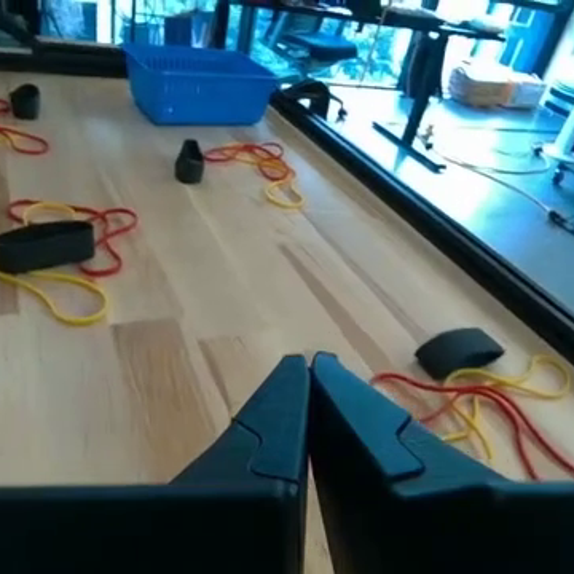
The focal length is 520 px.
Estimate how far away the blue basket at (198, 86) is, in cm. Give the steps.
Real span: about 16.0 cm
Edges: (129, 84), (276, 84)
Apparent span = 276 - 129 = 147 px
Depth = focal length * real span / apparent span = 520 * 16.0 / 147 = 56.6 cm
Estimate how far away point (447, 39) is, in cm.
309.4
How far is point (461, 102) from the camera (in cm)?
433.3
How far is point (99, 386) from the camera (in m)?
0.25
